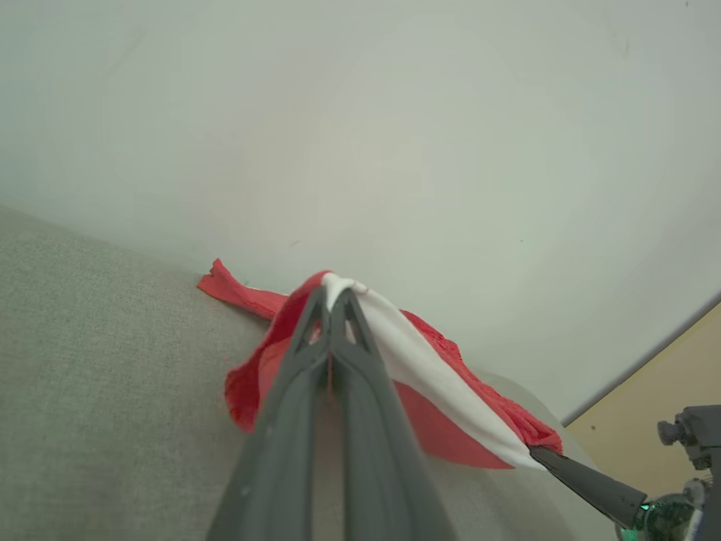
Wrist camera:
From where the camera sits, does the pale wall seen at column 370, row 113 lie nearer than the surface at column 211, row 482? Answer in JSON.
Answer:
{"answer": false}
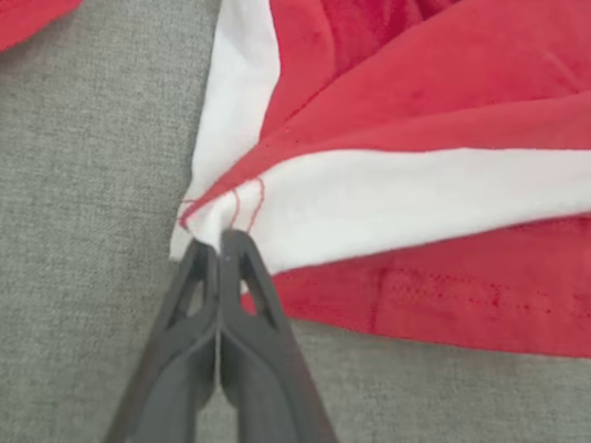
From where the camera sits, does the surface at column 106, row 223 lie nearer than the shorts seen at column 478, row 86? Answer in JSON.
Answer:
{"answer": true}
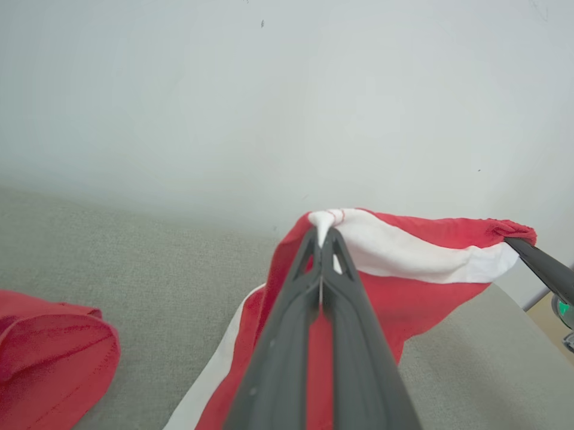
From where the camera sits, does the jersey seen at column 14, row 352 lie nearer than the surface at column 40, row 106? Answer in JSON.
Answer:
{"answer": true}
